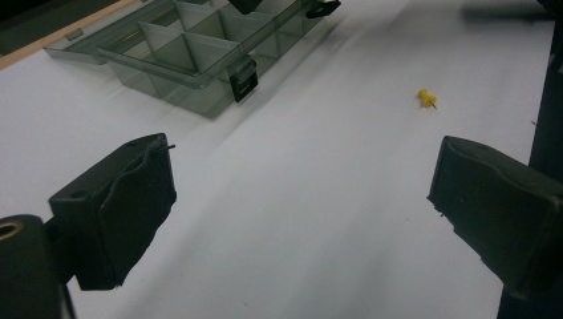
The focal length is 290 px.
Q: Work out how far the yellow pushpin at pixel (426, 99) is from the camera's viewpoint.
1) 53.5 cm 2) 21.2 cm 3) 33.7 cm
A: 2)
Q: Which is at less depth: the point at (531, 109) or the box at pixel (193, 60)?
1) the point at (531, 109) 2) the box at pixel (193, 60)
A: 1)
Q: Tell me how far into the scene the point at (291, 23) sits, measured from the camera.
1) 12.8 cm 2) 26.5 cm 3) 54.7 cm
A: 2)
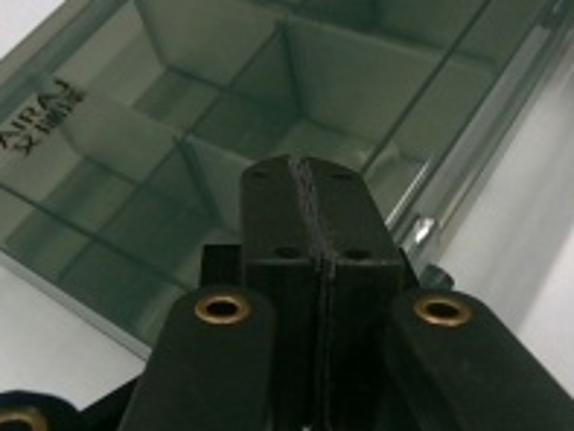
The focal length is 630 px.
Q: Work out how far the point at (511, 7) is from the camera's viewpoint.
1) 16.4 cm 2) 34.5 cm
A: 1)
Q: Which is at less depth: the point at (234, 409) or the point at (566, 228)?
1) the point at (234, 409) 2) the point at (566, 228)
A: 1)
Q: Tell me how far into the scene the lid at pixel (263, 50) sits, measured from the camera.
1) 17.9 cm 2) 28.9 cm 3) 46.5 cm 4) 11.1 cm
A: 1)
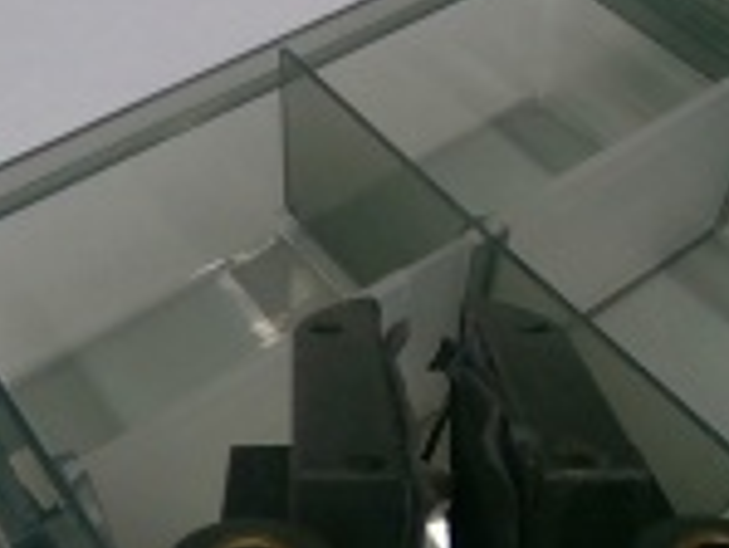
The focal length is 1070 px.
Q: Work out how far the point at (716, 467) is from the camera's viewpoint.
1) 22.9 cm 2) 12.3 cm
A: 2)
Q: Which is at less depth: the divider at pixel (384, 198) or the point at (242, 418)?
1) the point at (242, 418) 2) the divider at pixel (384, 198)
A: 1)
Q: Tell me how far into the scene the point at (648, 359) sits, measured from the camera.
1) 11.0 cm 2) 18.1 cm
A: 2)
